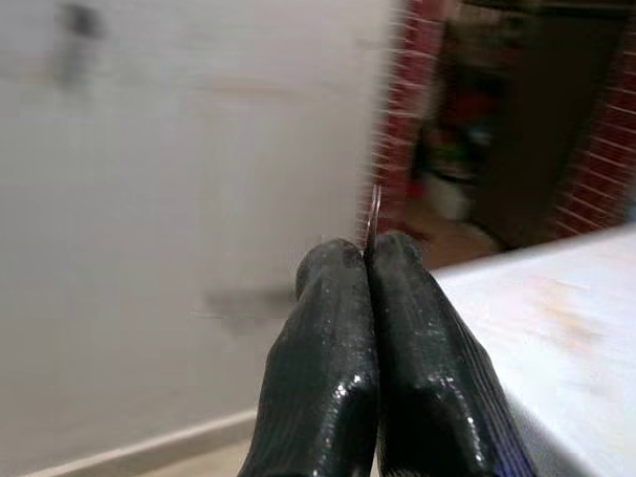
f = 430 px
The surface at [481, 294] appears at a camera distance of 40 centimeters.
Relative to the camera, the surface at [346, 275] sits at a depth of 8 centimeters.
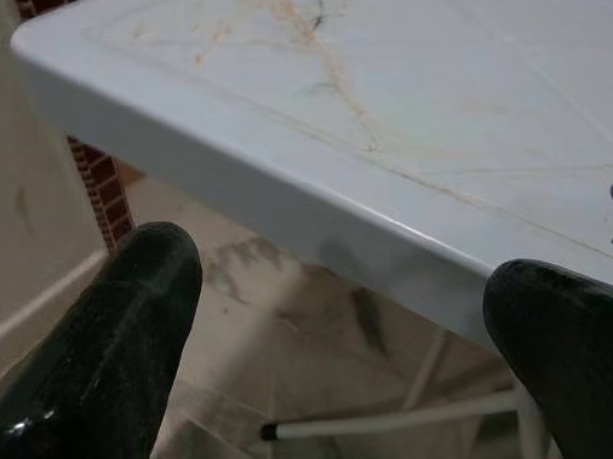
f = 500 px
The surface at [268, 454] appears at a camera distance of 82 centimeters.
Relative to the camera, the surface at [441, 241] sits at a depth of 18 centimeters.
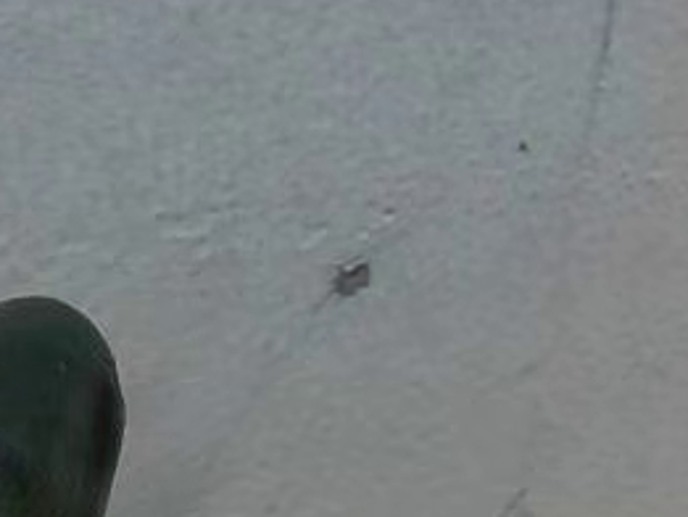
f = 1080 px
The surface at [351, 383] appears at a camera distance of 21 centimeters.
Relative to the camera, the surface at [104, 462] sits at a depth of 10 centimeters.
